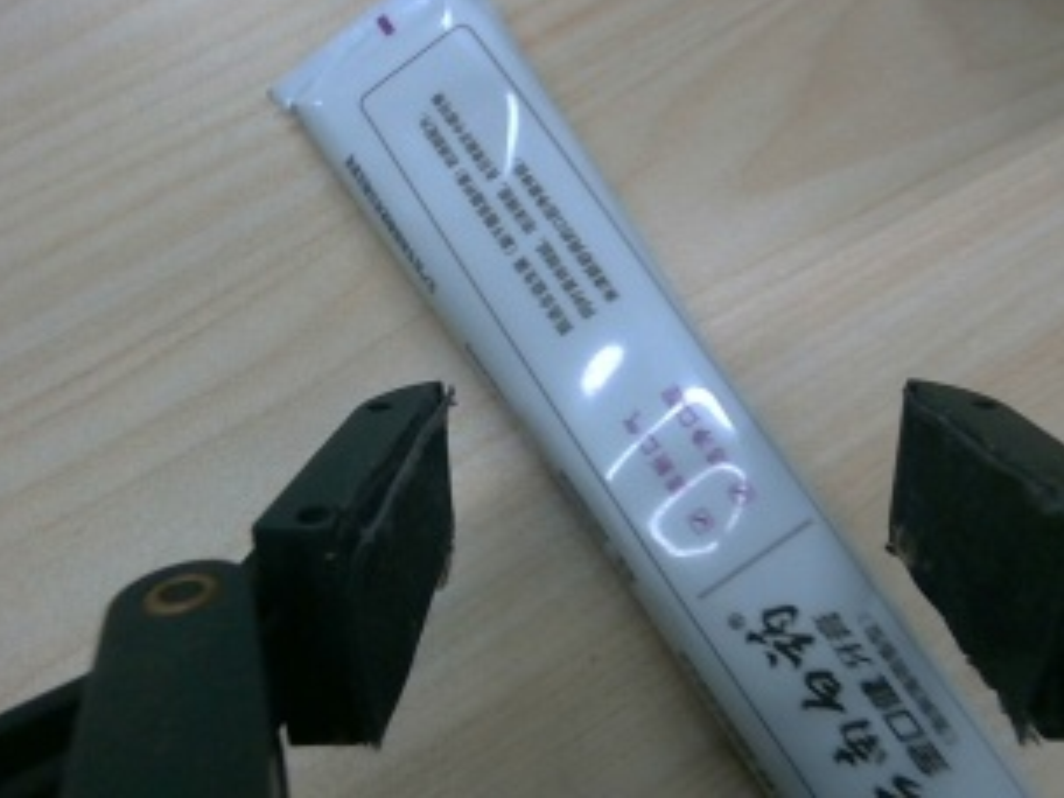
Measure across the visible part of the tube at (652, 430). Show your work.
Actual size ≈ 3.0 cm
Edges: (563, 490), (726, 381)
Apparent size = √((726 − 563)² + (490 − 381)²) = 196 px
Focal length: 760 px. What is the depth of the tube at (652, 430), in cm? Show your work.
Depth = focal length × actual size ÷ apparent size = 760 × 3.0 ÷ 196 = 11.6 cm
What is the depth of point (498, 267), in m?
0.122
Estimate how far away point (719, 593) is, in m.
0.103
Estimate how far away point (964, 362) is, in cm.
13.9
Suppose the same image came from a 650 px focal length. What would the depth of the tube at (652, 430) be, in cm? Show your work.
Depth = focal length × actual size ÷ apparent size = 650 × 3.0 ÷ 196 = 9.9 cm
